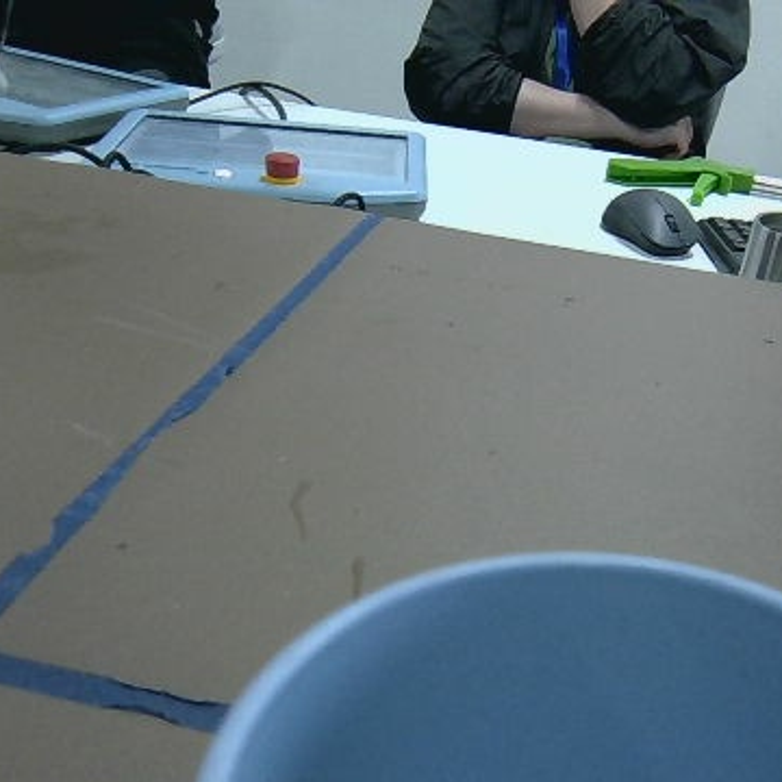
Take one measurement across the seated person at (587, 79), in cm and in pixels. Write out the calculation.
Physical size ~ 45.7 cm
Edges: (405, 79), (735, 79)
Size in pixels = 735 - 405 = 330 px
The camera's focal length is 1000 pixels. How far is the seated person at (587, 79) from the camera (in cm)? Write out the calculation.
Distance from the camera = focal length * physical size / size in pixels = 1000 * 45.7 / 330 = 138.5 cm
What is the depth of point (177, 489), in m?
0.33
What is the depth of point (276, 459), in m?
0.35
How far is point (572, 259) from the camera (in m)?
0.56
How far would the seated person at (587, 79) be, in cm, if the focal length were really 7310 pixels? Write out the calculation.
Distance from the camera = focal length * physical size / size in pixels = 7310 * 45.7 / 330 = 1012.3 cm
